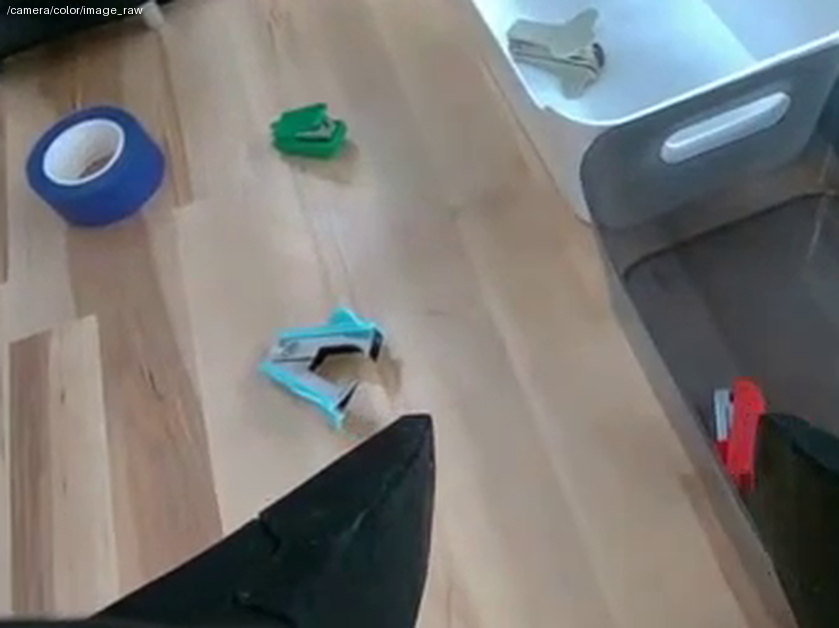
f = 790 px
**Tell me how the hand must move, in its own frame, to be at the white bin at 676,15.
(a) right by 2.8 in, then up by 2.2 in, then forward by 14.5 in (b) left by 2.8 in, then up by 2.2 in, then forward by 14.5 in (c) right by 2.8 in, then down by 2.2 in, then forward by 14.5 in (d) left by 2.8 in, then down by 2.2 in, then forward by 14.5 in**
(a)

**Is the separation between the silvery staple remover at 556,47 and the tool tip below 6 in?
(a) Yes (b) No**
(b)

